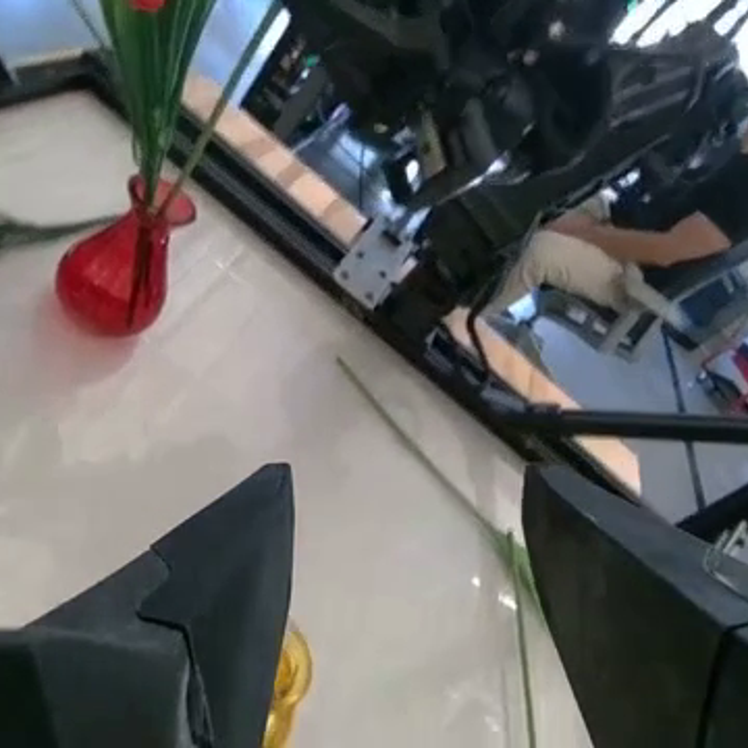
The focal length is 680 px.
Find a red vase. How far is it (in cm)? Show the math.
Position in the image: (113, 266)
Opposite edges: (92, 236), (162, 298)
Span in pixels = sqrt((162 - 92)^2 + (298 - 236)^2) = 94 px
Physical span ≈ 5.7 cm
Distance = focal length * physical span / span in pixels = 680 * 5.7 / 94 = 41.2 cm
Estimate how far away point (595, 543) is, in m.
0.081
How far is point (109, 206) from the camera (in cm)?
53.0
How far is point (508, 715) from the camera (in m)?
0.461
